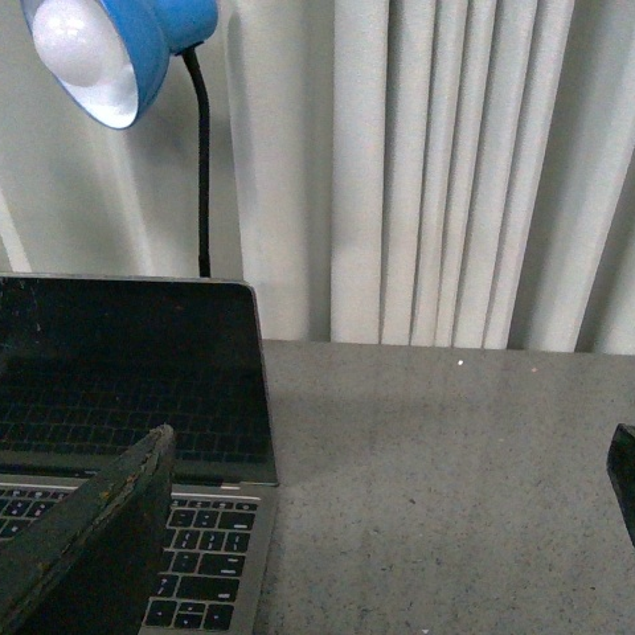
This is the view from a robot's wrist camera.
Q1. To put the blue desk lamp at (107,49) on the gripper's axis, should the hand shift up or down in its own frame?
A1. up

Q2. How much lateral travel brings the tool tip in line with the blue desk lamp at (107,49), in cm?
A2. left by 16.8 cm

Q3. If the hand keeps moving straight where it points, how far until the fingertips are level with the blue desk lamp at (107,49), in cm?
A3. 32.4 cm

